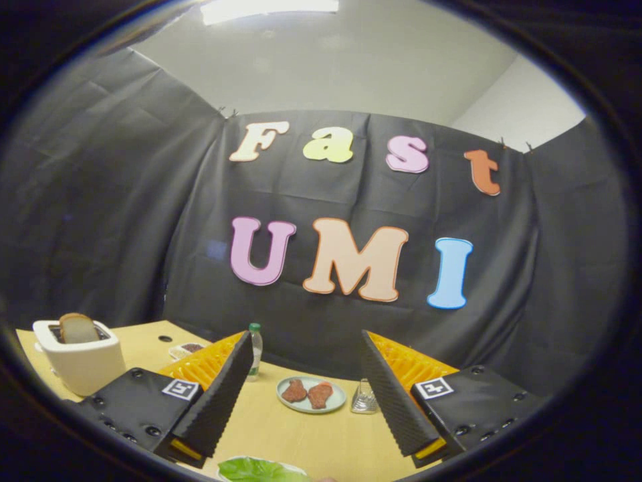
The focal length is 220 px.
(1) Please compare the plate at (311, 395) and point (434, 337) and say which is nearer to the camera. Reply in plain English.
Solution: Going with the plate at (311, 395).
(2) Give me the depth of point (397, 261). Reply in plain English.
Solution: It's 766 millimeters away.
(3) Tell me which of point (422, 308) and point (404, 150) is more distant from the lens. Reply in plain English.
Solution: point (404, 150)
(4) From where the camera sits, does point (364, 136) lie nearer than point (245, 121)?
Solution: yes
(5) what is distance of point (317, 317) to the camera
Reply in plain English.
Solution: The depth is 766 millimeters.
(6) How far apart, point to point, are point (422, 308) and the plate at (311, 395)? Reply in plain English.
Solution: Looks like 517 millimeters.
(7) How much is the distance from point (404, 150) to point (245, 121)? Reply in plain English.
Solution: Around 931 millimeters, point to point.
